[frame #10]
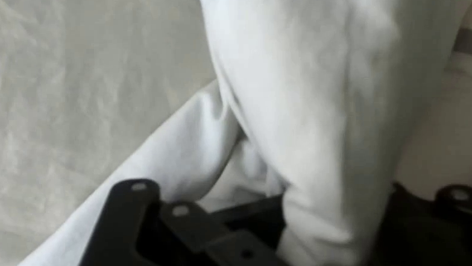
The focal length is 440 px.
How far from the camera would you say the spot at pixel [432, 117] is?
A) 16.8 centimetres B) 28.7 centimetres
A)
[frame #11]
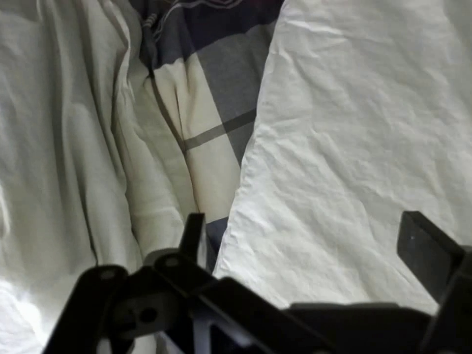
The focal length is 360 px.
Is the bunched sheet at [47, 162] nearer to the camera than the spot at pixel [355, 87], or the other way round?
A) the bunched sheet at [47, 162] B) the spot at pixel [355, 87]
B)
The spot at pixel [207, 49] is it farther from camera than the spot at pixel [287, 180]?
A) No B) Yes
B)
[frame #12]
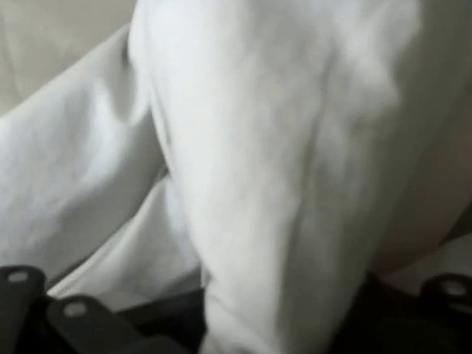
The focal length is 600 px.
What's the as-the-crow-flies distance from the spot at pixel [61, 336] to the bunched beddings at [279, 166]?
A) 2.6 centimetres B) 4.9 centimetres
B)
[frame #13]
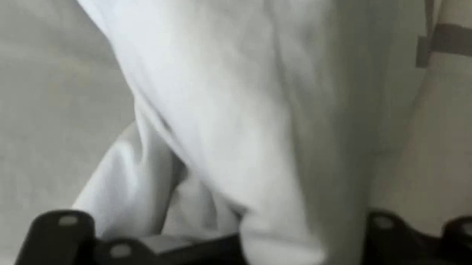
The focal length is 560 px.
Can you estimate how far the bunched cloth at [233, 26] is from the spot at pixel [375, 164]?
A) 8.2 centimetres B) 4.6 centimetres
A)
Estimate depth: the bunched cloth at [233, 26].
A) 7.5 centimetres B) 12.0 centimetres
B)
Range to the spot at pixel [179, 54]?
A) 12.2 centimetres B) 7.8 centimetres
A)
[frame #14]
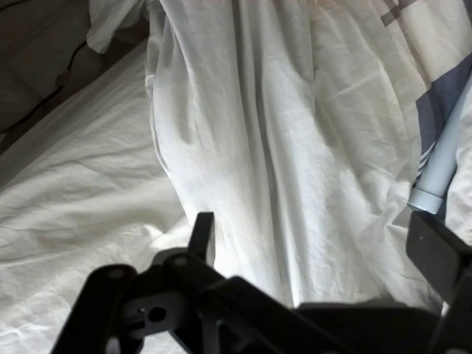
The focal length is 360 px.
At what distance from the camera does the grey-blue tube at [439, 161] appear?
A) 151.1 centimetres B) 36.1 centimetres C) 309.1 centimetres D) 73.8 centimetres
B)
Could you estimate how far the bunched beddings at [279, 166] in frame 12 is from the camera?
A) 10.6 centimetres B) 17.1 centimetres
A)
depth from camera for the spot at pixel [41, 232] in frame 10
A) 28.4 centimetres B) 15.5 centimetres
B)
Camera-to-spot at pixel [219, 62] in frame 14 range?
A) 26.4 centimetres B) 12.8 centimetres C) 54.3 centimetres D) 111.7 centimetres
A)
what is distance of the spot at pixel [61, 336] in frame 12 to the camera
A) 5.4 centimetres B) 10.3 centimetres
B)
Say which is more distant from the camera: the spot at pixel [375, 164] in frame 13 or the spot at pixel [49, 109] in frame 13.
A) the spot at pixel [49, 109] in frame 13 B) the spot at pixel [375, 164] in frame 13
B)
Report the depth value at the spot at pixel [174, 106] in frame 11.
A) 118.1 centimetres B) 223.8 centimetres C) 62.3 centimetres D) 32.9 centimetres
D)
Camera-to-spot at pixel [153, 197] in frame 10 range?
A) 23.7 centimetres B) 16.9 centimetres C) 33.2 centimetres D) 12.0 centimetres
D)
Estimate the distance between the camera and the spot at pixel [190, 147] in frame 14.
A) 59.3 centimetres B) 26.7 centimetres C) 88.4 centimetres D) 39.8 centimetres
B)
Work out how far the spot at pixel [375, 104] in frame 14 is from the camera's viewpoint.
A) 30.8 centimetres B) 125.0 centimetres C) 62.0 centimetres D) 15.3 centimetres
A)
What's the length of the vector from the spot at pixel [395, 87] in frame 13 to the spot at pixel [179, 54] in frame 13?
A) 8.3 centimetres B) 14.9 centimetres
A)
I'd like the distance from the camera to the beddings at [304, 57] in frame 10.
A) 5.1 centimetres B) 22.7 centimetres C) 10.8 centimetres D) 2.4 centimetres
C)
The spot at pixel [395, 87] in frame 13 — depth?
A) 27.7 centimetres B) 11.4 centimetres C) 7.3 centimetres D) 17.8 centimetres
D)
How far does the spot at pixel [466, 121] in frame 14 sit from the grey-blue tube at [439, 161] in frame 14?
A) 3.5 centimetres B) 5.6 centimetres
B)
